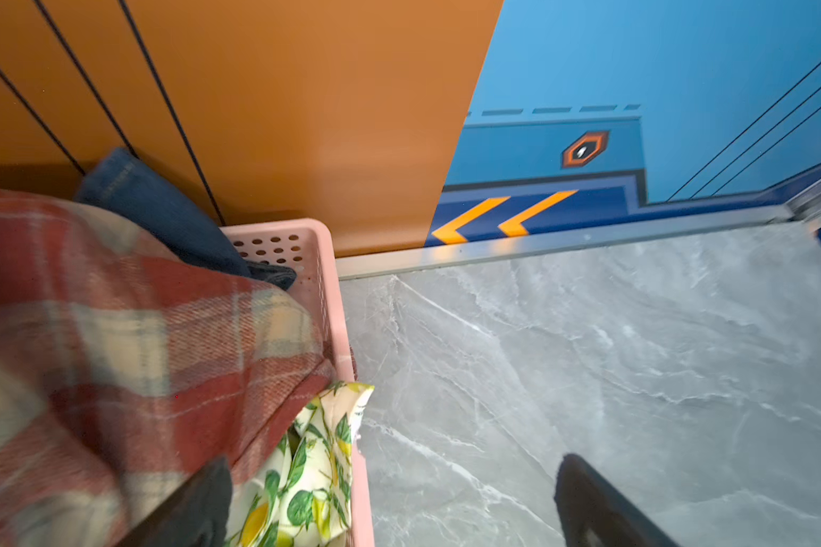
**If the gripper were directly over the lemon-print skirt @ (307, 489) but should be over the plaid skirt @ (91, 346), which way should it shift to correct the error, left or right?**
left

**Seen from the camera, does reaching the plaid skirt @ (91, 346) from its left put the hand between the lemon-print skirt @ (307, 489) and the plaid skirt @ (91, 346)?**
no

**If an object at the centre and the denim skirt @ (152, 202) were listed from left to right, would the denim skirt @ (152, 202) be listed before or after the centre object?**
before

